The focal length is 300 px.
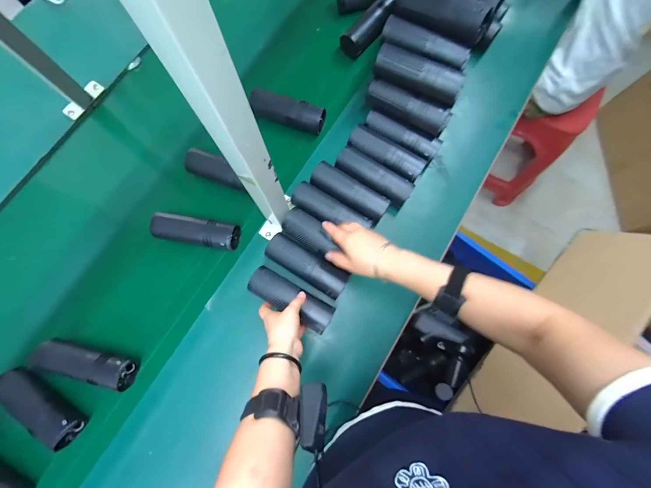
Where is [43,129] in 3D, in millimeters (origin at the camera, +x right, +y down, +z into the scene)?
(-864, -351, 919)

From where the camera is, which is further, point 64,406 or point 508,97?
point 508,97

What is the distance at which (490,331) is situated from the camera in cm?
38.6

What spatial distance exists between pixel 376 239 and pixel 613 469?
343 millimetres

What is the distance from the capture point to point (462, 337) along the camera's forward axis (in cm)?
42.0

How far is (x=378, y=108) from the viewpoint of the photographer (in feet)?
2.065

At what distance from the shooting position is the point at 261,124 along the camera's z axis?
0.644 m

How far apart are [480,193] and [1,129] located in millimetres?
1743

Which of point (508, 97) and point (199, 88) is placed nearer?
point (199, 88)

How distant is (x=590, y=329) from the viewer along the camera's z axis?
1.055 feet

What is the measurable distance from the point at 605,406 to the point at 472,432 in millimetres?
113

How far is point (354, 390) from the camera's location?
0.609 metres

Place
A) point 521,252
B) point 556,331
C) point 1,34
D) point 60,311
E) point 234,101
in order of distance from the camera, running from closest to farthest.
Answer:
point 234,101 < point 556,331 < point 1,34 < point 60,311 < point 521,252

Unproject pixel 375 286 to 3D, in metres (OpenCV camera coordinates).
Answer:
(0.102, 0.086, 0.611)

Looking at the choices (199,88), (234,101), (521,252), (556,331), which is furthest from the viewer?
(521,252)

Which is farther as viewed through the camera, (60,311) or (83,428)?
(60,311)

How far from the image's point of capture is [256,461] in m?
0.306

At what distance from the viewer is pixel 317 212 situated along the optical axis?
1.898 feet

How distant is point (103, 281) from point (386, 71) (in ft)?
2.559

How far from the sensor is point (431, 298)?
0.420m

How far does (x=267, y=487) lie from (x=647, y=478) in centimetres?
29.2

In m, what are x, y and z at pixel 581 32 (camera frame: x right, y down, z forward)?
(0.671, -0.554, 0.784)

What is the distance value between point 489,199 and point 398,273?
1.231 m
